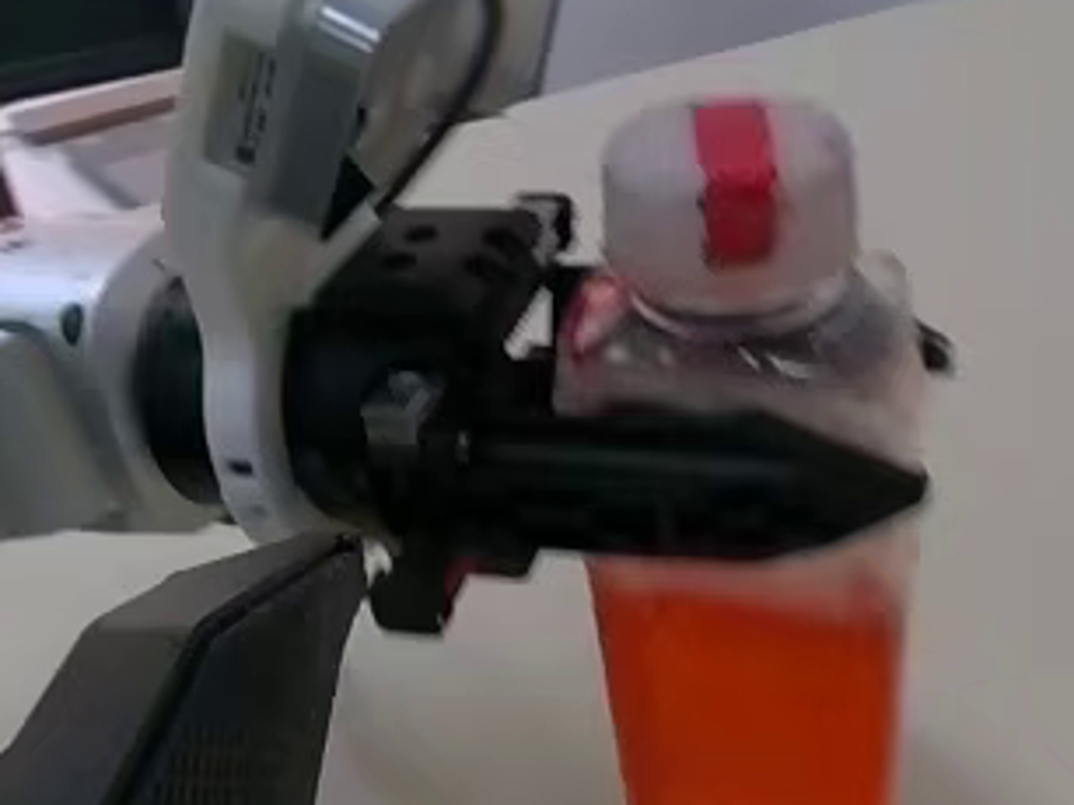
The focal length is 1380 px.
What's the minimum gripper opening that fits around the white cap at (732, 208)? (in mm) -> 38
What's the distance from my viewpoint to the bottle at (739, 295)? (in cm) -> 21.3
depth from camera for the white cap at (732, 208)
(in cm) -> 20.4
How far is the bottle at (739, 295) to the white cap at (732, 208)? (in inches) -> 0.6
